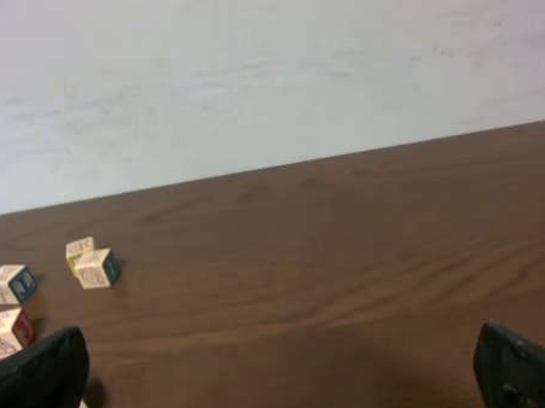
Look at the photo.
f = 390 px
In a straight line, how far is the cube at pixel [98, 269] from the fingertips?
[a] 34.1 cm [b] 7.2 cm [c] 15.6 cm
[a] 34.1 cm
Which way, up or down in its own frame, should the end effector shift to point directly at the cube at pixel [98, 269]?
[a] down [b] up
[a] down
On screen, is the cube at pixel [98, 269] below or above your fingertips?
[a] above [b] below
[a] above
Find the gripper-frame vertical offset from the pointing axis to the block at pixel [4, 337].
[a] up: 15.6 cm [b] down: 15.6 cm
[b] down: 15.6 cm
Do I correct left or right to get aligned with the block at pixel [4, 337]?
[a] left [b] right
[a] left
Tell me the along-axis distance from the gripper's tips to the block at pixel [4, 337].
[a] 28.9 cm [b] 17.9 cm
[b] 17.9 cm
